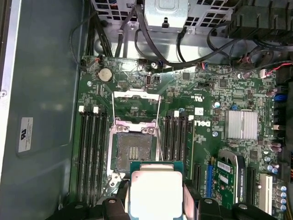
Q: How far away from the viewer does pixel (32,153) sit?
A: 17.1 centimetres.
Q: What is the depth value of pixel (224,48)?
A: 26.3 centimetres.
Q: What depth does the camera see the socket at (133,153) at?
A: 26.8 centimetres.
Q: Report the depth value at the motherboard at (206,101).
A: 27.8 centimetres.
Q: Find the distance between pixel (61,95) and the camera.
A: 22.5 centimetres.
Q: Of the two, pixel (8,82) and pixel (127,151), which is closest to the camera?
A: Pixel (8,82).
Q: What's the camera depth reading for pixel (226,140)?
A: 27.4 centimetres.
